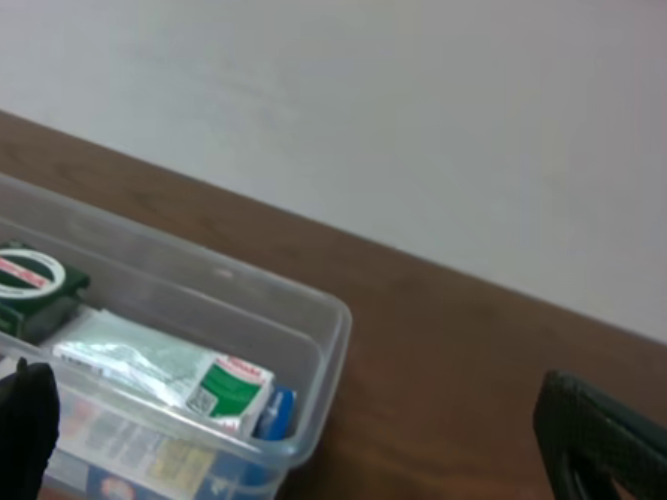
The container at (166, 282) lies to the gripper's left.
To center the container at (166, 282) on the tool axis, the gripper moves 8.7cm to the left and 9.5cm down.
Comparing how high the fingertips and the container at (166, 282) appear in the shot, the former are lower.
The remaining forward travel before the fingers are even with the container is 20.6cm.
